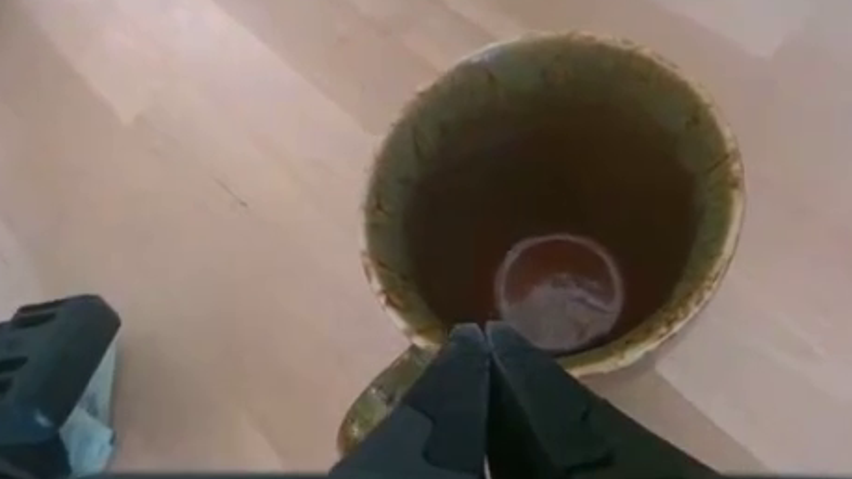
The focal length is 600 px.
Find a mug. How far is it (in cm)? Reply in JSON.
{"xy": [555, 195], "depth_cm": 23.1}
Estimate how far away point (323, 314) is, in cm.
28.8
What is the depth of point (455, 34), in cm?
31.9
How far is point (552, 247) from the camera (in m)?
0.256
